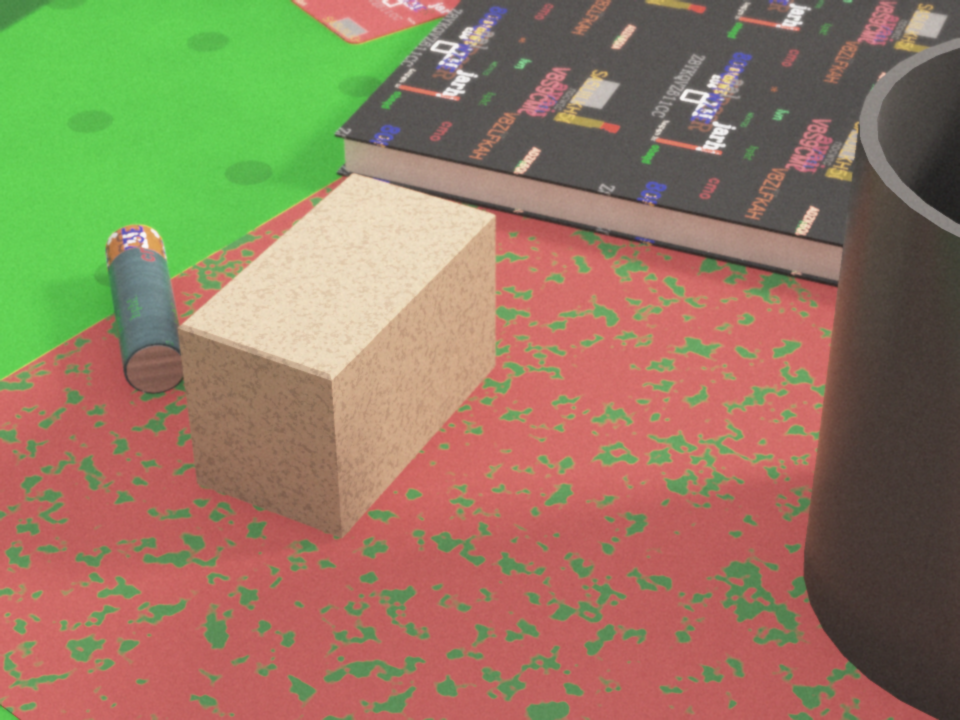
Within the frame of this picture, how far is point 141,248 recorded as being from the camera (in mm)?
461

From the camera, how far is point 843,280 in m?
0.345

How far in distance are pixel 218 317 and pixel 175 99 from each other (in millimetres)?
174

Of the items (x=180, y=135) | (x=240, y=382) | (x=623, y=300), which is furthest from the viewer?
(x=180, y=135)

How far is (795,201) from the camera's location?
47.8 centimetres

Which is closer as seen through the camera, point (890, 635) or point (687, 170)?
point (890, 635)

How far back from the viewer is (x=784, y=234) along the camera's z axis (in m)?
0.468

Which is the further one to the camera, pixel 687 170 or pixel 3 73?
pixel 3 73

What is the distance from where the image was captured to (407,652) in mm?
374

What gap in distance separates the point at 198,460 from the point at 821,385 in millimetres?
141

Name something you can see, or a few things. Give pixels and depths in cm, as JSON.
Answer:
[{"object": "box", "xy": [341, 351], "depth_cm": 38.0}]

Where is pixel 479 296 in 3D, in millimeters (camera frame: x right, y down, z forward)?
(0, -14, 426)

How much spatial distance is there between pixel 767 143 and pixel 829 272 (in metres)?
0.047

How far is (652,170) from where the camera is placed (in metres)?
0.490

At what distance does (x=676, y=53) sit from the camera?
1.770 feet

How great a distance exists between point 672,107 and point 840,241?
7.3 cm

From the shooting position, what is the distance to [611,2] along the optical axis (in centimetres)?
56.4

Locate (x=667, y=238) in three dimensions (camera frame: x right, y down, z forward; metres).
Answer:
(0.047, -0.030, 0.484)
